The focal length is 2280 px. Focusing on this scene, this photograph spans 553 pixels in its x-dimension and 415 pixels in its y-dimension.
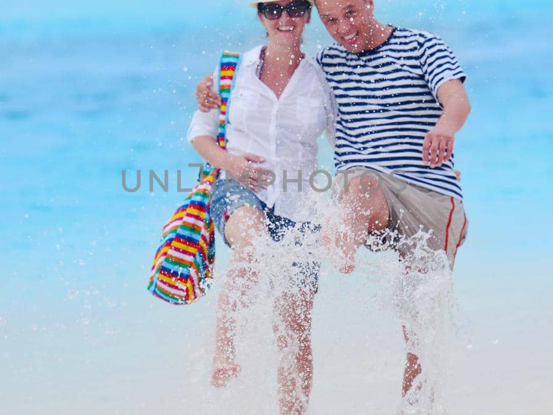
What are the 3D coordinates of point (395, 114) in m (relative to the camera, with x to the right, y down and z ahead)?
(0.42, -0.33, 8.09)

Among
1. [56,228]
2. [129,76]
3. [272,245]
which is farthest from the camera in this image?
[129,76]

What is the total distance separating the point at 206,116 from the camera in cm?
840

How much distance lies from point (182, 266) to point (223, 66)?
74 centimetres

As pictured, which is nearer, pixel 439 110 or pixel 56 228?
pixel 439 110

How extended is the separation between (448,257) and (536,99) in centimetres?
1881

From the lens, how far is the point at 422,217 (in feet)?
26.5

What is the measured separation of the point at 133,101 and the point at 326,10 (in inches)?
806

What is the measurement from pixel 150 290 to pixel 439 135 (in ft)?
4.57

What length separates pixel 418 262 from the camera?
828 centimetres

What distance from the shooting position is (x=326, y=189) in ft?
28.0

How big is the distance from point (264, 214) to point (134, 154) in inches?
527

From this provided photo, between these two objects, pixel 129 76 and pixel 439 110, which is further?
pixel 129 76

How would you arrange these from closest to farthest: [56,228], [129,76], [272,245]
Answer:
[272,245]
[56,228]
[129,76]

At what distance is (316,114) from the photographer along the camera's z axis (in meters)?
8.23

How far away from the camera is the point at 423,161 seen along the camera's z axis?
777cm

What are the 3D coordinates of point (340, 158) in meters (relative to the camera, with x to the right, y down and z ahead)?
(0.24, -0.18, 8.36)

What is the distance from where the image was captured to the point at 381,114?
8101 millimetres

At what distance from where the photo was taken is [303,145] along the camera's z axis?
27.1 feet

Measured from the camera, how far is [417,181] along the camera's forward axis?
26.4ft

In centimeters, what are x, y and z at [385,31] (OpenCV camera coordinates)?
(39, -63, 820)

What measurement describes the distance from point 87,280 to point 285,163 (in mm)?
5167

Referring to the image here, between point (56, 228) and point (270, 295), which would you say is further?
point (56, 228)
